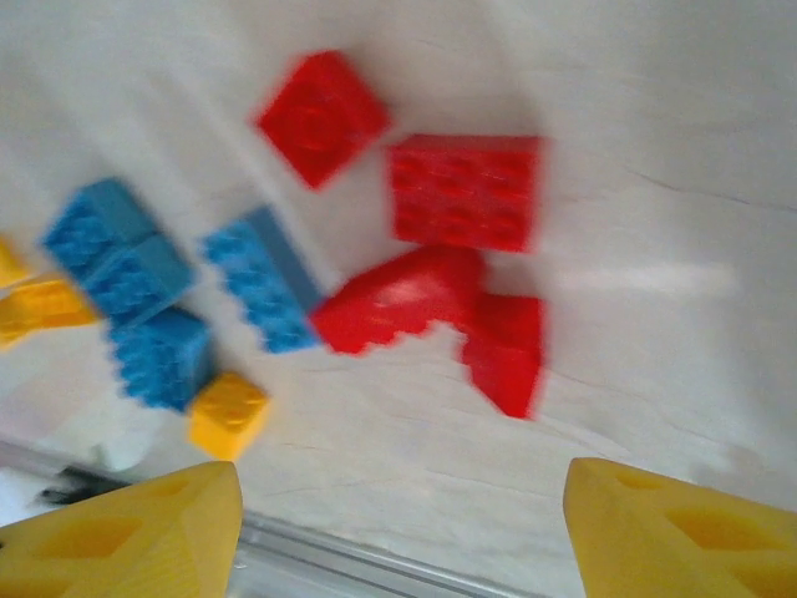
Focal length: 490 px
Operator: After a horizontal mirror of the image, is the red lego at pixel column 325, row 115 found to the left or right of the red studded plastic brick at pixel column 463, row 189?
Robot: Right.
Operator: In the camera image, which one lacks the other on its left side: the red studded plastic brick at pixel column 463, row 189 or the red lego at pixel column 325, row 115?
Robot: The red lego.
